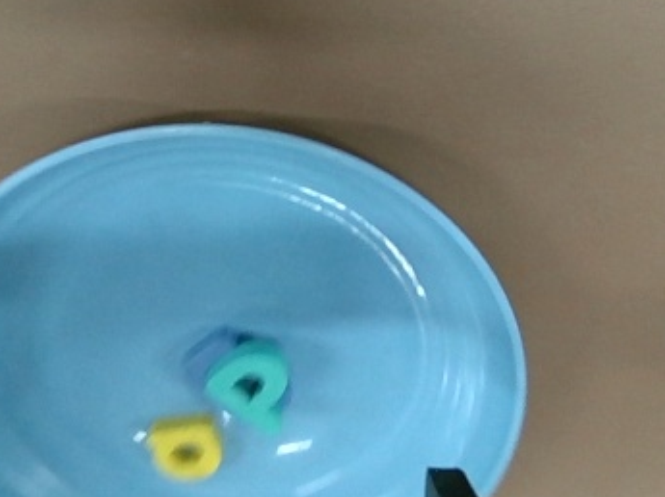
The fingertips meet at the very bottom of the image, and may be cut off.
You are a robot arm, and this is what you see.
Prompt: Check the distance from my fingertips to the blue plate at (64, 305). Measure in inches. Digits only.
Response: 4.1

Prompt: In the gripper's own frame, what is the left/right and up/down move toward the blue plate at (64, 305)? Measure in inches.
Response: left: 2.1; up: 0.8

